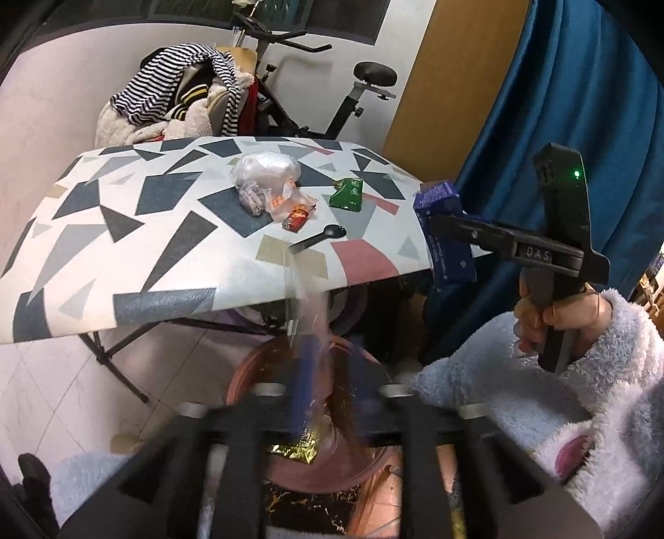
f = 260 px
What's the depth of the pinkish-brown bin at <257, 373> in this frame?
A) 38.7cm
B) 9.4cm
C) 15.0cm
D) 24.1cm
A
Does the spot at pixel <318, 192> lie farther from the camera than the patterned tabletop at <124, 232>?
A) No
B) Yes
B
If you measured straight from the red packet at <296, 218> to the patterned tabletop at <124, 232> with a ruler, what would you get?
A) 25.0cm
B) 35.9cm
A
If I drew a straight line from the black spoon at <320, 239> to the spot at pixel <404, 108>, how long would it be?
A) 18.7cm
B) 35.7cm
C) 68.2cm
C
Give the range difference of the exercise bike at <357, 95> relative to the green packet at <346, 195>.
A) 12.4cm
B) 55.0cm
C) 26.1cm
B
